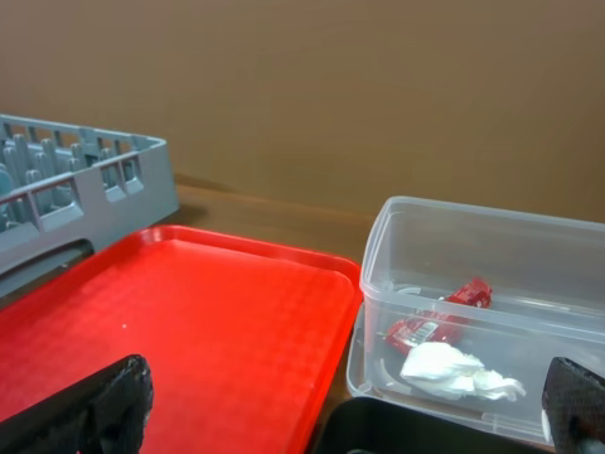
Q: Estimate the actual length of the white tissue at (443, 371). In metres, please. Just the number.
A: 0.071
Q: depth from camera for the white tissue at (443, 371)
In metres, please. Just the number.
A: 0.294
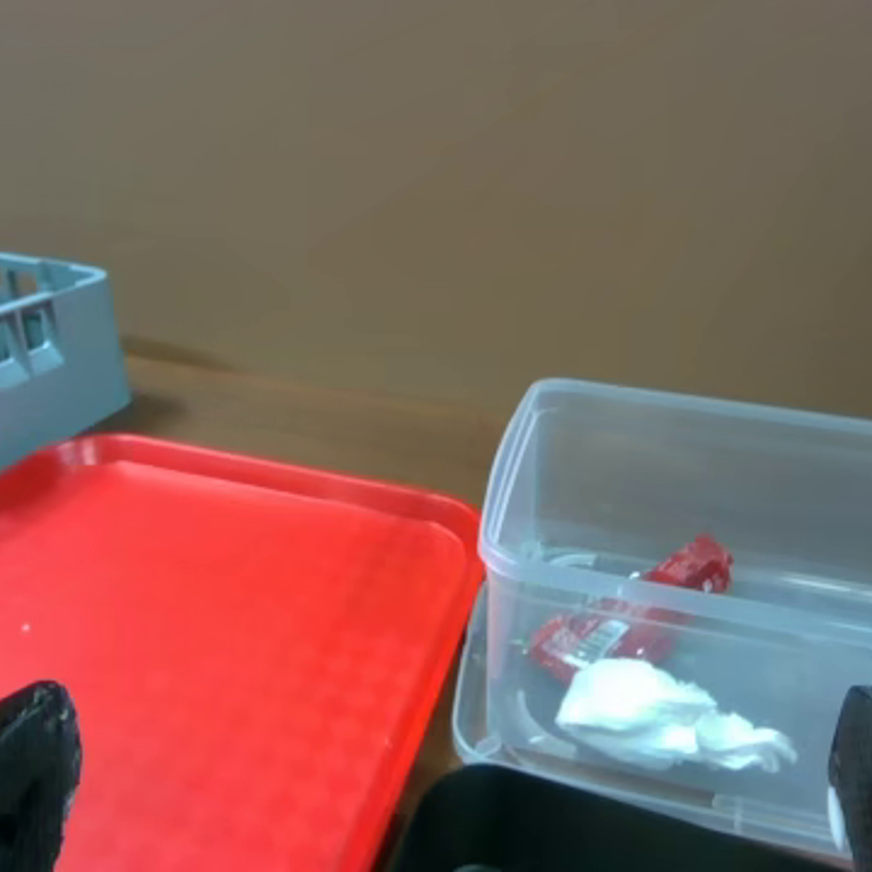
Q: depth from camera for the white tissue at (638, 713)
In metres, please. Just the number.
A: 0.295
